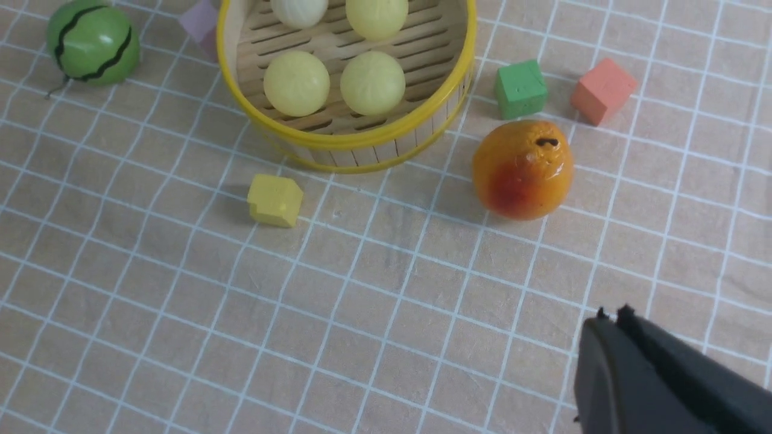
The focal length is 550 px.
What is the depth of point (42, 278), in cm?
53.4
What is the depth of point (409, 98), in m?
0.487
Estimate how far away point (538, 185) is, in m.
0.415
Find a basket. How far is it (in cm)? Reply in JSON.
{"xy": [336, 140], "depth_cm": 44.6}
